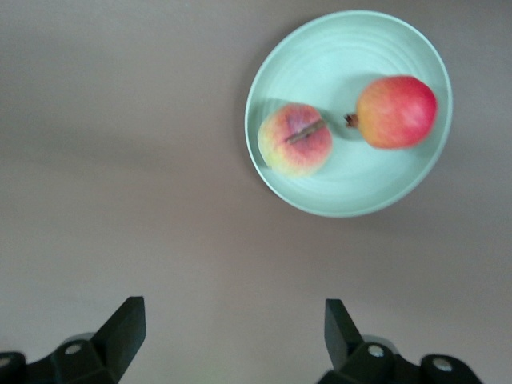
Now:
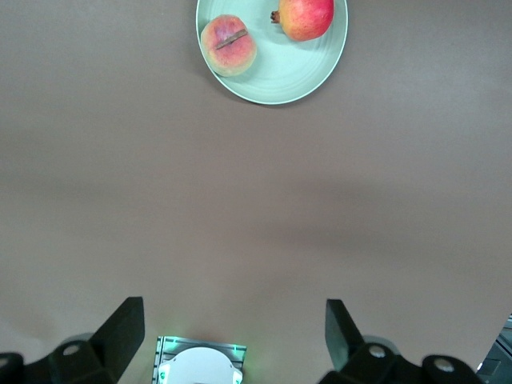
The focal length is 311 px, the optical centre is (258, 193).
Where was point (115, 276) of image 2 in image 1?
[142, 362]
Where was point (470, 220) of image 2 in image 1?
out of view
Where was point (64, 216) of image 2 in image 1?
[88, 304]
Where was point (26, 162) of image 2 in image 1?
[46, 251]
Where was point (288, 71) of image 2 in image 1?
[358, 173]
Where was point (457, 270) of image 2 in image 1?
out of view
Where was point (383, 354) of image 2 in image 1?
on the gripper
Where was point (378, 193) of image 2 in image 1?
[454, 306]
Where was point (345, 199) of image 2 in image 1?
[411, 310]
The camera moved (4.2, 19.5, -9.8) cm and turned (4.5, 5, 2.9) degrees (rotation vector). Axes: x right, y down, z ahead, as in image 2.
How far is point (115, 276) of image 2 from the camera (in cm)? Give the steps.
Match in image 1: (142, 362)
Lens distortion: small
Without the rotation = (142, 362) rotated by (-4.5, -5, -2.9) degrees = (113, 409)
Parallax in y = 409 − 276 = 133 px
Pixels from centre = 409 − 193 = 216 px
Depth = (focal length × move down − pixels from centre × move ahead) / parallax = (311 × 19.5 − 216 × (-9.8)) / 133 = (6064.5 − (-2116.8)) / 133 = 8181.3 / 133 = 61.5 cm
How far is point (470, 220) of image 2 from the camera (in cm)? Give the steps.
Match in image 1: out of view, so can't triangulate
Depth ≈ 60.3 cm
